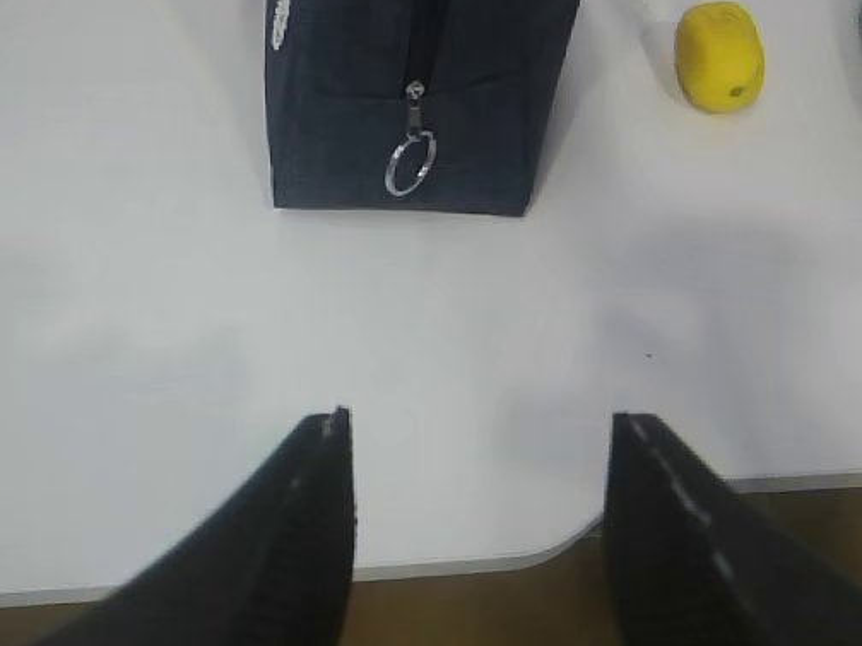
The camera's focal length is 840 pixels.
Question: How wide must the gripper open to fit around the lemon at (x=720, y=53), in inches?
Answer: 1.9

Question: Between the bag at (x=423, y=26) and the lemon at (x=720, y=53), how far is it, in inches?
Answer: 8.6

